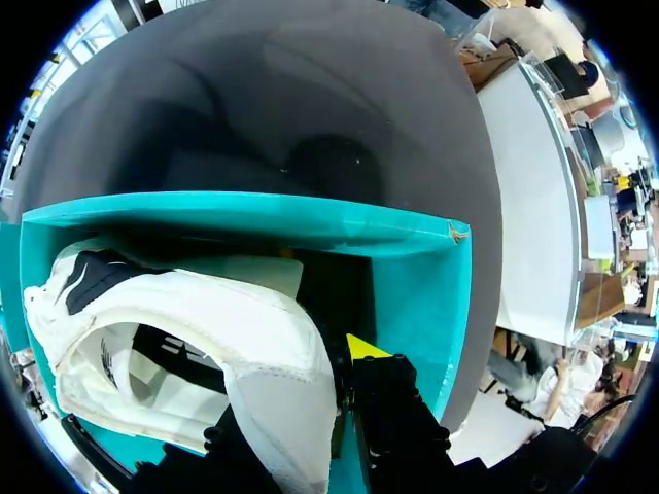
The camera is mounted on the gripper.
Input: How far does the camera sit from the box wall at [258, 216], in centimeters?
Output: 7.5
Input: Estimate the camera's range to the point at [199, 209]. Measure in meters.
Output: 0.067
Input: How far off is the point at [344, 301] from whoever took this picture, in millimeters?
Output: 211
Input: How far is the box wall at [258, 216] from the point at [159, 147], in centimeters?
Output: 24.4
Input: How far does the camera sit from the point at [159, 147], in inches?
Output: 7.3
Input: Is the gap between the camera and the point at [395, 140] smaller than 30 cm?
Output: Yes
